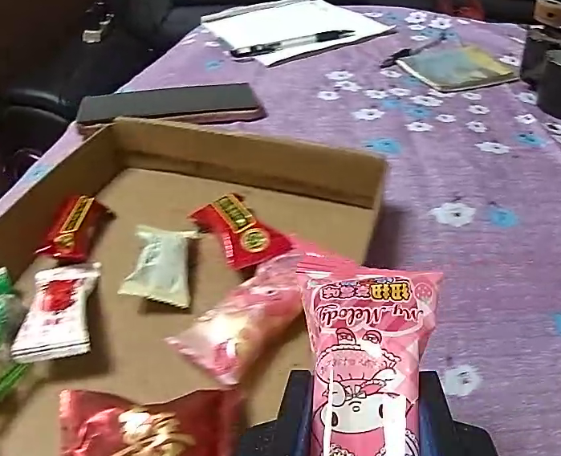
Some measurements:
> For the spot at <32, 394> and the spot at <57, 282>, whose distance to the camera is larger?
spot at <57, 282>
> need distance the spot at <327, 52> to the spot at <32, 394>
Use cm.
45.8
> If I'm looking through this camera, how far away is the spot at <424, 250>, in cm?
27.3
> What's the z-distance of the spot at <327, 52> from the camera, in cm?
53.1
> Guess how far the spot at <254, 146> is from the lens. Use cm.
30.8
